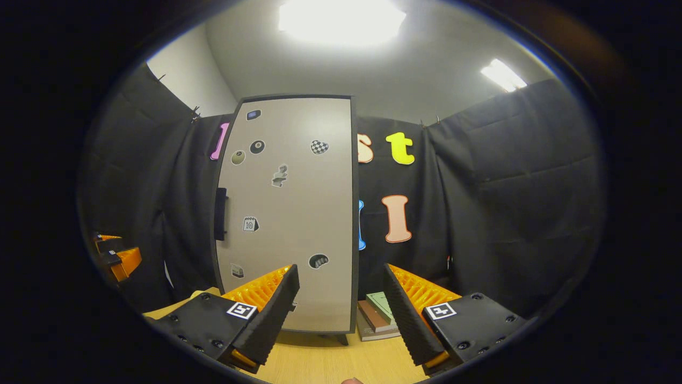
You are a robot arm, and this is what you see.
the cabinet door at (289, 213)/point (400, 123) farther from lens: Point (400, 123).
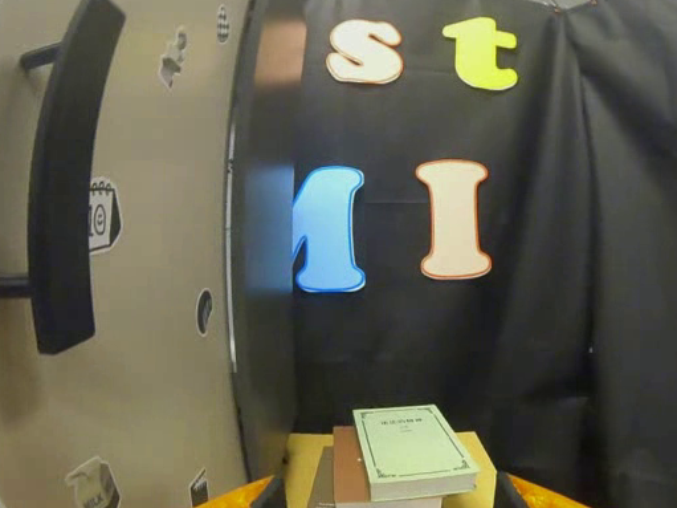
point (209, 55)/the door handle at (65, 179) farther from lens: Point (209, 55).
